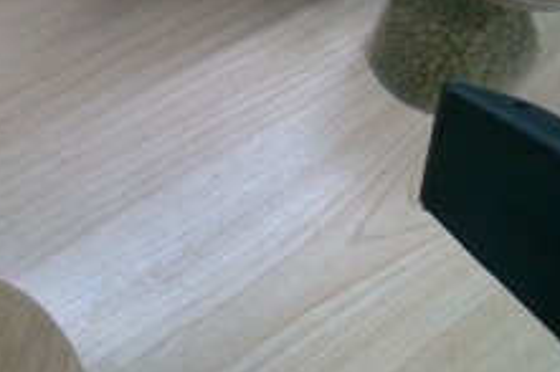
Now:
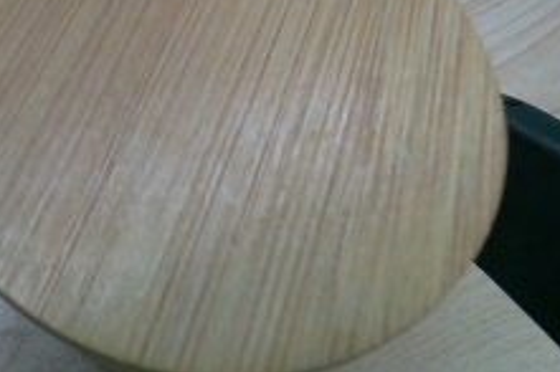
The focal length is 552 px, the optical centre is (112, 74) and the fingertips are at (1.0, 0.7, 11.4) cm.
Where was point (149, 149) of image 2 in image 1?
out of view
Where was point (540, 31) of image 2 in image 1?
[323, 220]
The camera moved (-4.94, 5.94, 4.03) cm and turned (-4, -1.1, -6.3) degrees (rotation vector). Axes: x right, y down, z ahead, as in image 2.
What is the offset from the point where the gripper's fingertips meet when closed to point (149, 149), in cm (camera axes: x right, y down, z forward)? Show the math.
Same point in image 1: out of view, so can't triangulate
Depth ≈ 6.7 cm
Right of the camera = (x - centre x) × depth / focal length = (149 - 112) × 6.7 / 552 = 0.4 cm
Down from the camera = (y - centre y) × depth / focal length = (149 - 74) × 6.7 / 552 = 0.9 cm
From the fingertips = (right, down, depth) - fingertips = (0.4, 0.9, 6.7) - (1.0, 0.7, 11.4) = (-0.6, 0.2, -4.7) cm
Would closing now pinch that exact spot? maybe
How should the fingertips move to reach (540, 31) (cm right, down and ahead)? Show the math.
Same point in image 1: (323, 220)
Lens distortion: small
With the camera's turn undone = (323, 220) rotated by (4, 1.1, 6.3) degrees = (316, 203)
Disparity in x = 316 - 540 = -224 px
Pixels from centre = 316 - 112 = 204 px
Depth = (focal length × move right - pixels from centre × move ahead) / disparity = (552 × (-4.94) - 204 × 4.03) / (-224) = (-2726.88 - 822.12) / (-224) = -3549 / (-224) = 15.8 cm
Right of the camera ≈ 12.4 cm
Down from the camera ≈ -1.2 cm
From the fingertips = (right, down, depth) - fingertips = (12.4, -1.2, 15.8) - (1.0, 0.7, 11.4) = (11.4, -1.9, 4.4) cm
Would closing now pinch that exact spot? no
